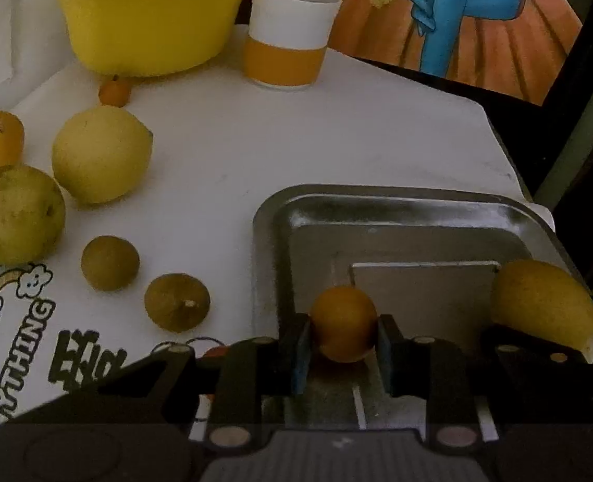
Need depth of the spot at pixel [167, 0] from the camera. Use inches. 9 inches
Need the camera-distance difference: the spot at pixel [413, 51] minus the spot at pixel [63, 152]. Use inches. 19 inches
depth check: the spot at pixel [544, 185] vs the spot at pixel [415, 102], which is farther the spot at pixel [544, 185]
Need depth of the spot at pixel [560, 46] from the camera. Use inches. 25 inches
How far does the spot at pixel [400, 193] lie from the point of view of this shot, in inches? 9 inches
